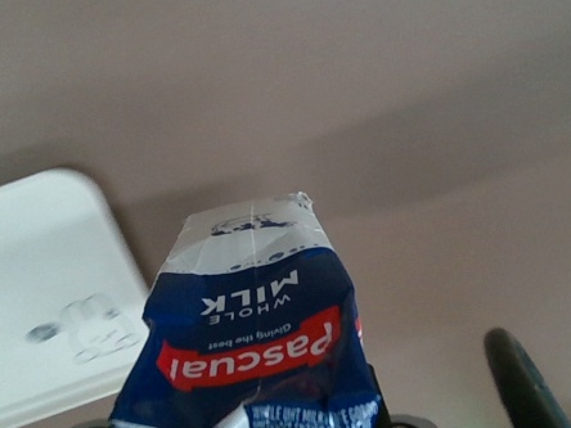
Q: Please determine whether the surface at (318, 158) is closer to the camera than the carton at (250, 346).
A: No
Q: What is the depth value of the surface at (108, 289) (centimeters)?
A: Roughly 44.4cm from the viewpoint.
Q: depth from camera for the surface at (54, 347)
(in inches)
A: It's 18.1in away.
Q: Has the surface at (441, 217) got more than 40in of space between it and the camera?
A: No
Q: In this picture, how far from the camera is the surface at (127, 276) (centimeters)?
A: Roughly 44.2cm from the viewpoint.
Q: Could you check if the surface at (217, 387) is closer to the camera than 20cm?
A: Yes
